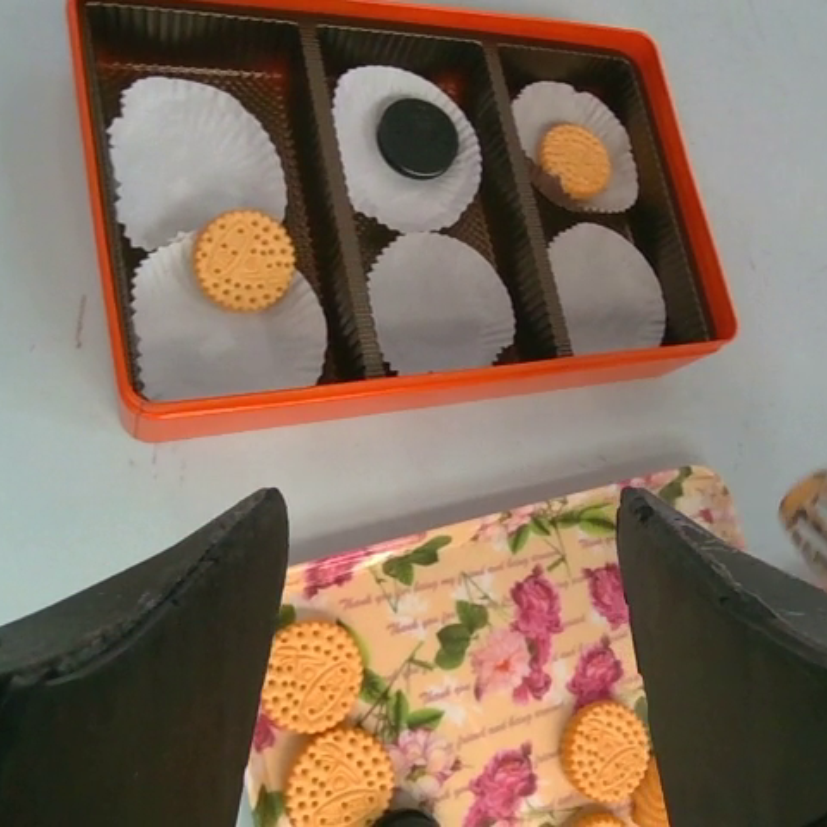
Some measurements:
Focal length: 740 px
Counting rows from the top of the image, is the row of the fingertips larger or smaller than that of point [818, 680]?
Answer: Smaller
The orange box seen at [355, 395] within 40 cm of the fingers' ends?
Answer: Yep
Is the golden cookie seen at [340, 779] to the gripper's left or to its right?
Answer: left
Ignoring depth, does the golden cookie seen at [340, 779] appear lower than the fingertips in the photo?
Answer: Yep
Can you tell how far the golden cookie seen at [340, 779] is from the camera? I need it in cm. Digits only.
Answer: 31.9
